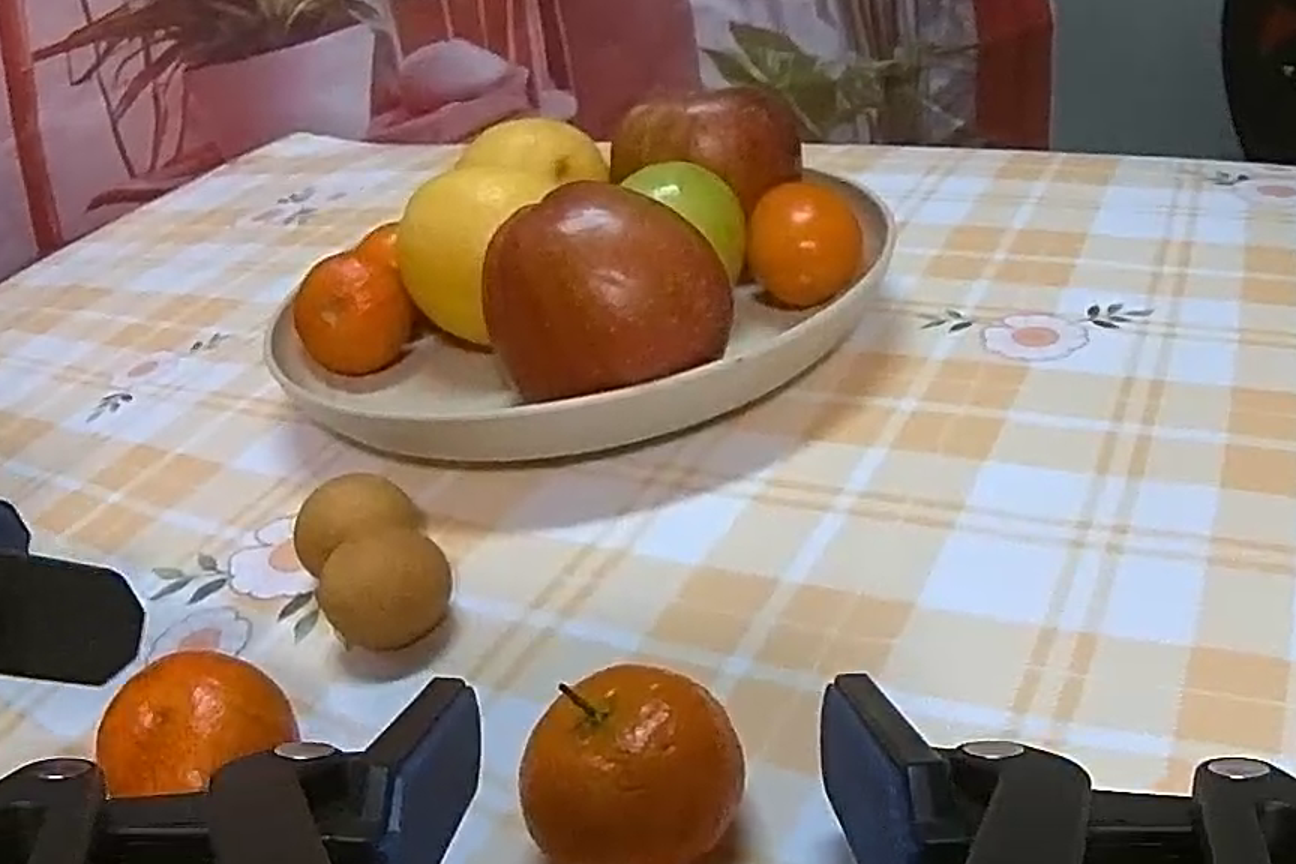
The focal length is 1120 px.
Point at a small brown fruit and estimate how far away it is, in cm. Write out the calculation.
Pixel: (381, 590)
Edges: (318, 588), (450, 588)
Span in the image = 450 - 318 = 132 px
Physical span ≈ 2.8 cm
Distance from the camera = focal length * physical span / span in the image = 1120 * 2.8 / 132 = 23.8 cm
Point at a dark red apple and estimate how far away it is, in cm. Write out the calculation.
Pixel: (606, 291)
Edges: (485, 311), (717, 257)
Span in the image = sqrt((717 - 485)^2 + (311 - 257)^2) = 238 px
Physical span ≈ 5.9 cm
Distance from the camera = focal length * physical span / span in the image = 1120 * 5.9 / 238 = 27.8 cm
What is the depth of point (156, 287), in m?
0.493
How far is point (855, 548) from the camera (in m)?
0.241
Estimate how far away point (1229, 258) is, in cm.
33.5
